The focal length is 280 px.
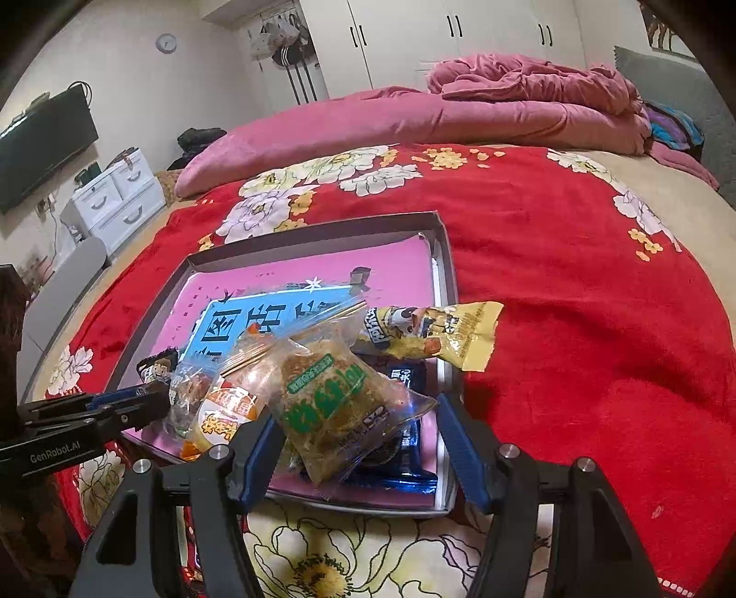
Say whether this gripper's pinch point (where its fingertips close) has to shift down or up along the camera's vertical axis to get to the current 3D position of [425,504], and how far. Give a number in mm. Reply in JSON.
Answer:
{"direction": "down", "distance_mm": 45}

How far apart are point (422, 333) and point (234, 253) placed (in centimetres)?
25.2

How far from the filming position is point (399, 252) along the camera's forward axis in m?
0.239

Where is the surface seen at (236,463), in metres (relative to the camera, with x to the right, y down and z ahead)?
(-0.038, 0.042, 0.070)

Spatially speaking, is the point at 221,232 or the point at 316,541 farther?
the point at 221,232

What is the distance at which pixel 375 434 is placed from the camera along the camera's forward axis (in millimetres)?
105

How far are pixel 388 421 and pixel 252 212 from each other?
392mm

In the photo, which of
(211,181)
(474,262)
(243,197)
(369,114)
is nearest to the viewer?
(474,262)

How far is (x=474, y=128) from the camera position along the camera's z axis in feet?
1.466

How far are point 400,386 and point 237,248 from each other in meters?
0.260

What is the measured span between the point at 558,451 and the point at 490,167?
0.354 metres

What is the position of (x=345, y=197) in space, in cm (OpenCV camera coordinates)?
(-2.4, -15.2, 32.0)

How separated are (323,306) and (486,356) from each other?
0.144m

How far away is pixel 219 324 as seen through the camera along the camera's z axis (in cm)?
24.2

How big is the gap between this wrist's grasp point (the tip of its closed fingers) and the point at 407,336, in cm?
3.8

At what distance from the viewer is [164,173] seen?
1.270 metres

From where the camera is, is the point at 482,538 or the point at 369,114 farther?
the point at 369,114

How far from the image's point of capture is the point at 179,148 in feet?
5.117

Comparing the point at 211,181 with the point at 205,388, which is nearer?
the point at 205,388

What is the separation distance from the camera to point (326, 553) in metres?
0.108

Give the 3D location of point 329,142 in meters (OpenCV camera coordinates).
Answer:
(-0.074, -0.370, 0.493)

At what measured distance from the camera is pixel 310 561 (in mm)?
105

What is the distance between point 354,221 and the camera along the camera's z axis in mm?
250

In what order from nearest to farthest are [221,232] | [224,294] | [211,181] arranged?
1. [224,294]
2. [221,232]
3. [211,181]

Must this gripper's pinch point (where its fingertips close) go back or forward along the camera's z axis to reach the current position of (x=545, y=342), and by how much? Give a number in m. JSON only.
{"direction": "forward", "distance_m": 0.025}

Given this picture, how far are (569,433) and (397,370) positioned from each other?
0.348 feet

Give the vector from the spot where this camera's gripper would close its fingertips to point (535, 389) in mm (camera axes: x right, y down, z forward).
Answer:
(98, 3, 10)
